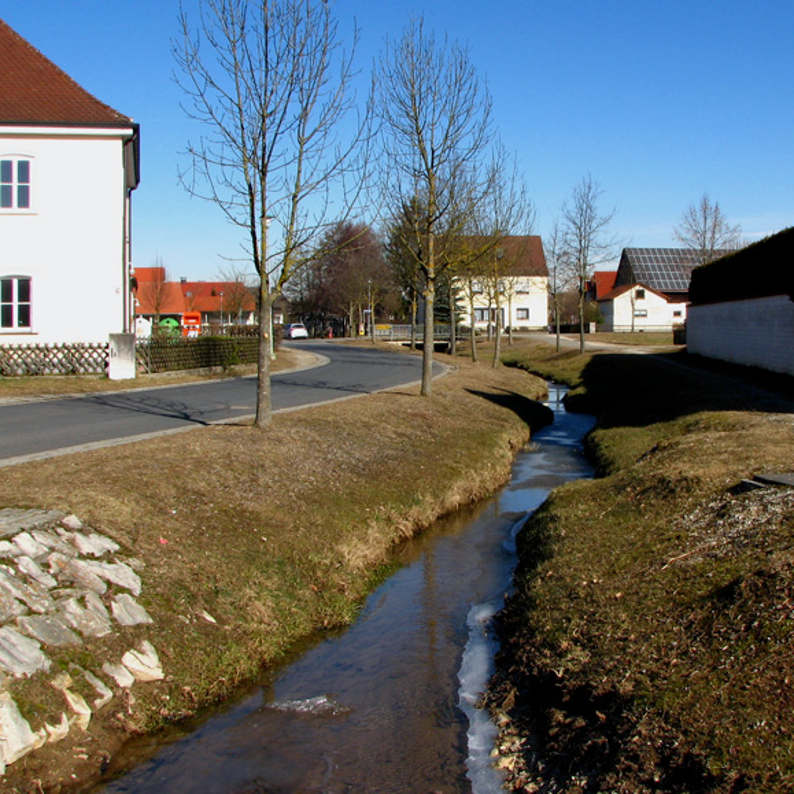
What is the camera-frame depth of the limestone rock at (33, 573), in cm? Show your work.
Edges: (17, 557), (53, 587)
Real size across the line of sight ≈ 35.0 cm
Size in the image = √((53 − 17)² + (587 − 557)²) = 47 px
Focal length ≈ 910 px
Distance from the camera = focal length × real size ÷ size in the image = 910 × 35.0 ÷ 47 = 677.7 cm
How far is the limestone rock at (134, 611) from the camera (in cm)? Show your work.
Edges: (117, 593), (148, 624)
Real size across the line of sight ≈ 33.2 cm
Size in the image = √((148 − 117)² + (624 − 593)²) = 44 px
Distance from the camera = focal length × real size ÷ size in the image = 910 × 33.2 ÷ 44 = 686.6 cm
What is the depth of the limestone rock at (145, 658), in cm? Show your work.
Edges: (140, 643), (163, 677)
Real size across the line of sight ≈ 30.0 cm
Size in the image = √((163 − 140)² + (677 − 643)²) = 41 px
Distance from the camera = focal length × real size ÷ size in the image = 910 × 30.0 ÷ 41 = 665.9 cm
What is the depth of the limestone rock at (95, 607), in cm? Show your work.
Edges: (85, 591), (108, 625)
Real size across the line of sight ≈ 30.6 cm
Size in the image = √((108 − 85)² + (625 − 591)²) = 41 px
Distance from the camera = focal length × real size ÷ size in the image = 910 × 30.6 ÷ 41 = 679.2 cm
